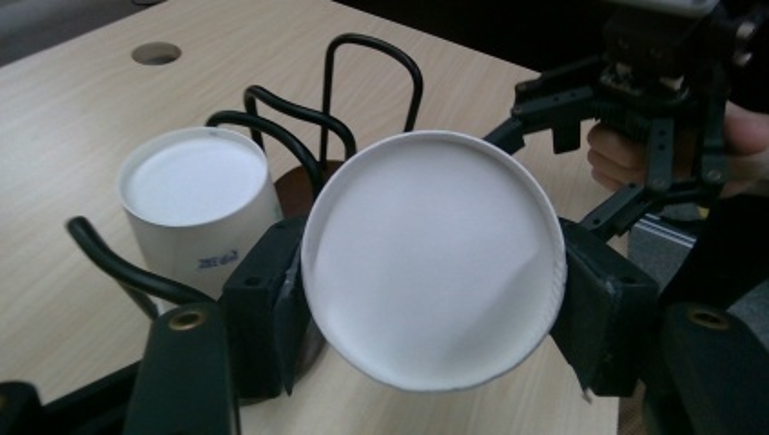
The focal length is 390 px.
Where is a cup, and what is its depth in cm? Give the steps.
Location: (202, 205)
Endpoints: (137, 237), (270, 184)
Size in the image = sqrt((270 - 137)**2 + (237 - 184)**2) = 143 px
Physical size ~ 5.1 cm
Distance = focal length * physical size / size in the image = 390 * 5.1 / 143 = 13.9 cm
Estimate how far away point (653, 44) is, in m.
0.198
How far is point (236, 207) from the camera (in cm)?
13.9
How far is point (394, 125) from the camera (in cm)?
39.7
